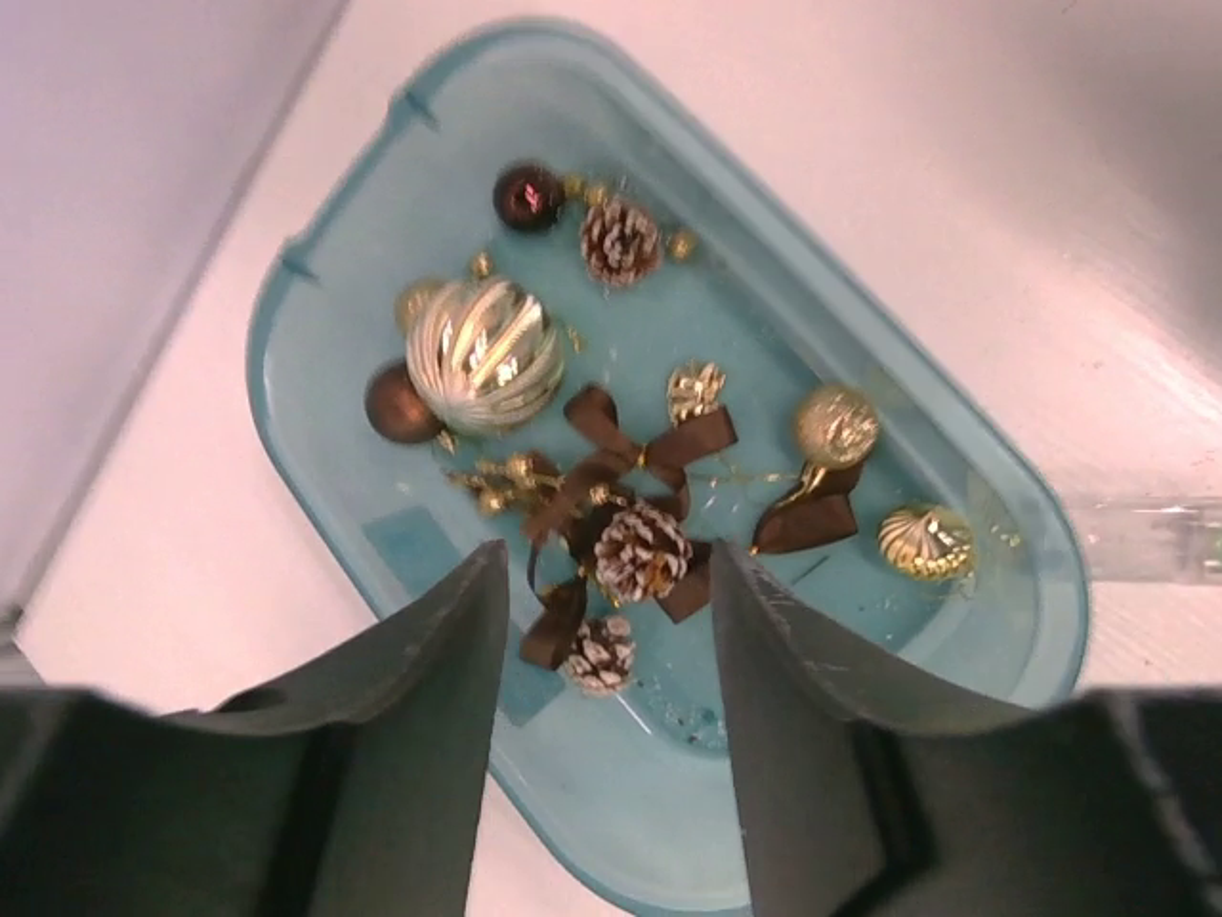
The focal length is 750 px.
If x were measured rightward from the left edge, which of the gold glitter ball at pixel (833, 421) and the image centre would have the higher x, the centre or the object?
the object
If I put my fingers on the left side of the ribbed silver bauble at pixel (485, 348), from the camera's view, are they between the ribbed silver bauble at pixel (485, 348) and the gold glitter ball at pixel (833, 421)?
no
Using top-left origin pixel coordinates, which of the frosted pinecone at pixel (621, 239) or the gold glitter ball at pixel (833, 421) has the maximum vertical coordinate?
the gold glitter ball
